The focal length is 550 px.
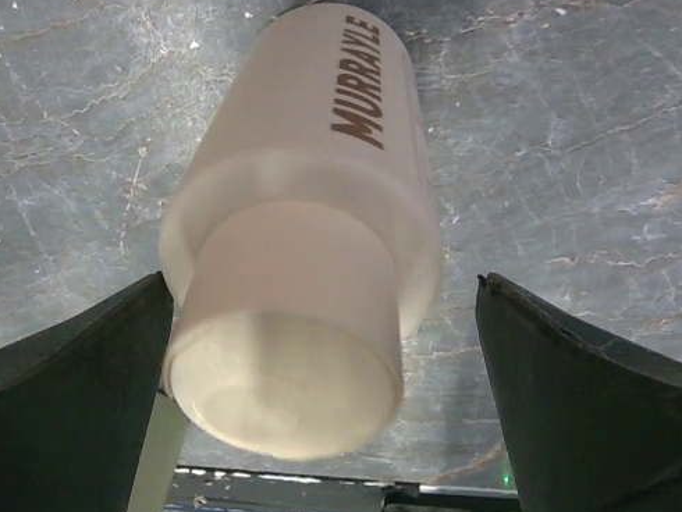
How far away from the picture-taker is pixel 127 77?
22.6cm

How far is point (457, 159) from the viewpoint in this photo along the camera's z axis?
24.4 centimetres

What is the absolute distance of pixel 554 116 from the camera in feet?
0.750

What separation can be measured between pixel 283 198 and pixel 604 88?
172 millimetres

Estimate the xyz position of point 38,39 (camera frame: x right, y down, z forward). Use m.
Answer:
(-0.126, -0.090, 0.217)

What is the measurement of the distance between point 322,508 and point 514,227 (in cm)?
30.5

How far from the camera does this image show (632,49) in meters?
0.209

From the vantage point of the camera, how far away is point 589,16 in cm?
20.2

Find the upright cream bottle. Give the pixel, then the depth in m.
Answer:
[301,217], 0.106 m

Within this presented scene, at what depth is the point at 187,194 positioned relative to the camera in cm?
12.0

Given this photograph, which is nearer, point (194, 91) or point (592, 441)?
point (592, 441)

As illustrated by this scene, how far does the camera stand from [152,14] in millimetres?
209

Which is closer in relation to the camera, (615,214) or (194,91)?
(194,91)

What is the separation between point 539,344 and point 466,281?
184mm

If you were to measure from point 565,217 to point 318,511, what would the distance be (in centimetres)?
32.7

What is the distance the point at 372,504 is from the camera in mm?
441

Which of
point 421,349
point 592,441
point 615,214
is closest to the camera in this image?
point 592,441

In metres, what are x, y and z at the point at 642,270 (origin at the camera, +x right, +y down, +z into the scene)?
(0.154, 0.007, 0.280)
